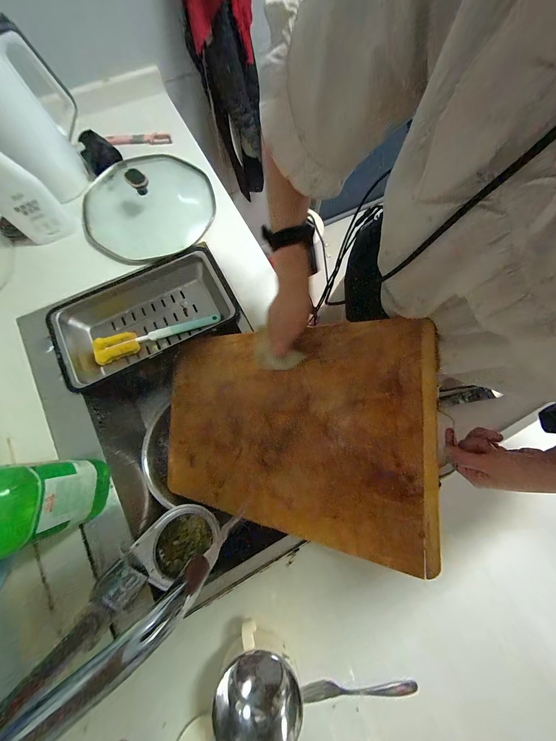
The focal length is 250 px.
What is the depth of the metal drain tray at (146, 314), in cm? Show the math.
Edge pixels: (57, 356), (224, 278)
Actual span ~ 43.3 cm
Apparent span = sqrt((224 - 57)**2 + (356 - 278)**2) = 184 px
Depth = focal length * actual span / apparent span = 250 * 43.3 / 184 = 58.8 cm
